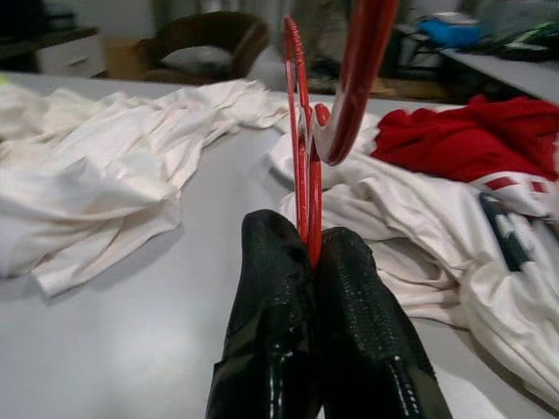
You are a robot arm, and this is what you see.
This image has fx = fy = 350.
So how far away from us is pixel (522, 264) in this picture? No need to be exact.
About 0.25 m.
Can you tell me which is farther away, pixel (134, 188) or pixel (357, 297)?
I think pixel (134, 188).
What's nearer the camera in this picture, pixel (507, 364) or pixel (135, 233)?
Pixel (507, 364) is closer to the camera.
How much distance separates the camera from pixel (516, 188)? No need to be exact.
It's roughly 0.31 m from the lens.
distance pixel (357, 297) and pixel (507, 364)
No need to be exact.
Around 0.21 m.
